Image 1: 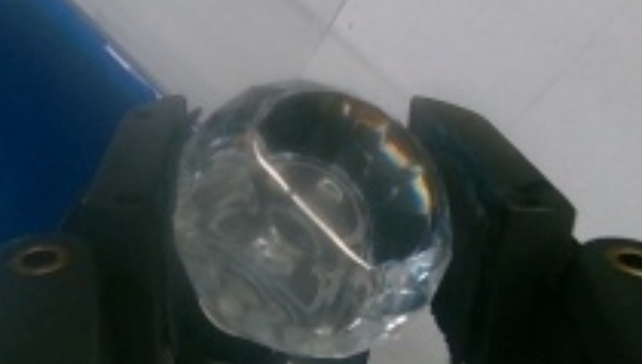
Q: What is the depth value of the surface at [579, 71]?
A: About 0.269 m
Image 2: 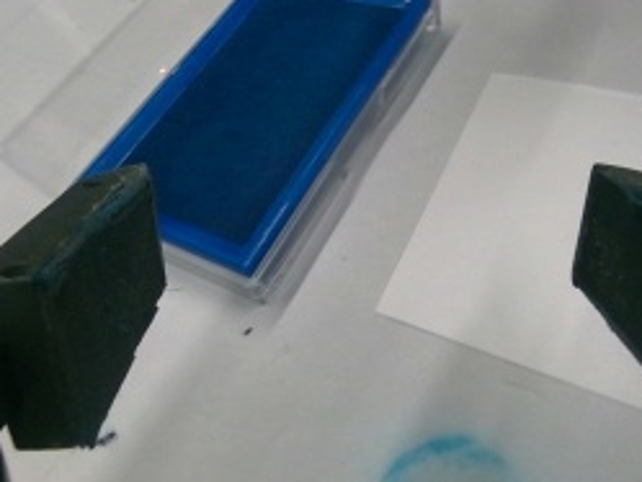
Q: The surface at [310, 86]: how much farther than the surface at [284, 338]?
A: About 0.036 m
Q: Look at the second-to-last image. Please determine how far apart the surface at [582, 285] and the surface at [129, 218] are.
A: About 0.049 m
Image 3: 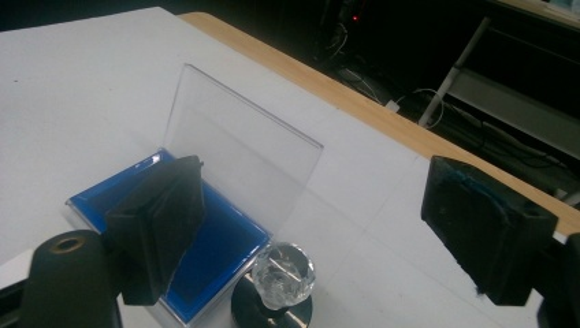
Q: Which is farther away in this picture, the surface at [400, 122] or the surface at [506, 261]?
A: The surface at [400, 122]
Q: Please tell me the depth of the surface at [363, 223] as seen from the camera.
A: About 0.275 m
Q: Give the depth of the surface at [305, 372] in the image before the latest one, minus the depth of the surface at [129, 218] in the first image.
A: 0.089 m
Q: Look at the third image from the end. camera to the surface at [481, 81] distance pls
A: About 0.255 m
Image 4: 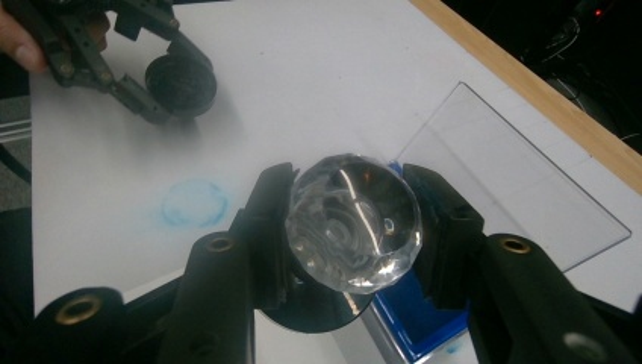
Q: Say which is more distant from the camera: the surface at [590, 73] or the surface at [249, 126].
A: The surface at [590, 73]
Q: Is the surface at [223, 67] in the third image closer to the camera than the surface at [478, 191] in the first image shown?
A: No
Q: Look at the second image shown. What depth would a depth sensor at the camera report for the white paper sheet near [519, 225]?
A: About 0.171 m
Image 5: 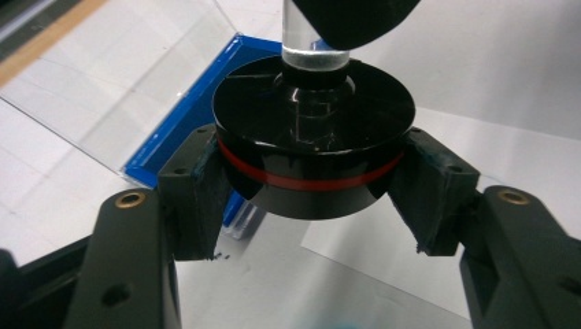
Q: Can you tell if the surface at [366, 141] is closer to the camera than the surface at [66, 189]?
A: Yes
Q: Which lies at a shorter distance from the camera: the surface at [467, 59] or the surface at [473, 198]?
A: The surface at [473, 198]
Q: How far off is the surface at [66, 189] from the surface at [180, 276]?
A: About 0.116 m
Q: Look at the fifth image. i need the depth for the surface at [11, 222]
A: About 0.199 m
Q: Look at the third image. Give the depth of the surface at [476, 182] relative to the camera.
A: About 0.078 m
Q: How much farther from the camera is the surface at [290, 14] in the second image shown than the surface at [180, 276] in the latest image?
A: 0.076 m
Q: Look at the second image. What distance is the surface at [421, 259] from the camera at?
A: About 0.174 m
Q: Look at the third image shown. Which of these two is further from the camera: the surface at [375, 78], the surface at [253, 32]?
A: The surface at [375, 78]
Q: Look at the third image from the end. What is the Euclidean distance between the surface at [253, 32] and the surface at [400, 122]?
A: About 1.196 m
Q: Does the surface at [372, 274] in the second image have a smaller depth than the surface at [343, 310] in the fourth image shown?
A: No
